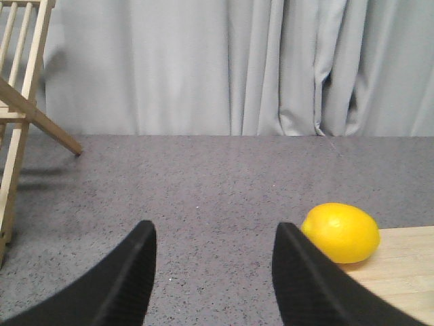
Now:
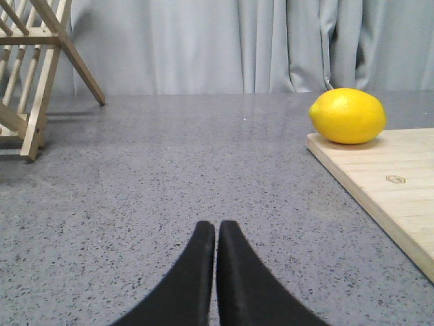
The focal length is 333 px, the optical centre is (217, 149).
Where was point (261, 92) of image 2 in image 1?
[249, 135]
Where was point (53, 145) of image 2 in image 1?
[22, 238]
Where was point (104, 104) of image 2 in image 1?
[79, 154]
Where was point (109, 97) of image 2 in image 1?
[86, 139]
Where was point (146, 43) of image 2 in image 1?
[126, 82]
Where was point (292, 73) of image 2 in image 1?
[282, 115]
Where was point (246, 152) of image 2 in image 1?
[232, 256]
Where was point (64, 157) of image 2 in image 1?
[34, 263]
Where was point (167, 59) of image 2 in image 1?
[150, 98]
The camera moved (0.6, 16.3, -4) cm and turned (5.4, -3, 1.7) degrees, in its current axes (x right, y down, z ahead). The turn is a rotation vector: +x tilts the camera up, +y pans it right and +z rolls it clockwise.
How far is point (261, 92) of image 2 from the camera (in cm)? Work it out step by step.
Match in image 1: (249, 135)
Lens distortion: small
Corrected for the turn = (249, 135) rotated by (-5.4, 3, -1.7) degrees = (267, 165)
Shift in y = 165 - 92 = 73 px
Pixels from centre = 165 - 149 = 16 px
Depth = (focal length * move down - pixels from centre * move ahead) / shift = (333 * 16.3 - 16 * (-4)) / 73 = (5427.9 - (-64)) / 73 = 5491.9 / 73 = 75.2 cm
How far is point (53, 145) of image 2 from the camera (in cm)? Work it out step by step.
Match in image 1: (22, 238)
Lens distortion: small
Corrected for the turn = (22, 238) rotated by (-5.4, 3, -1.7) degrees = (42, 275)
Shift in y = 275 - 145 = 130 px
Pixels from centre = 275 - 149 = 126 px
Depth = (focal length * move down - pixels from centre * move ahead) / shift = (333 * 16.3 - 126 * (-4)) / 130 = (5427.9 - (-504)) / 130 = 5931.9 / 130 = 45.6 cm
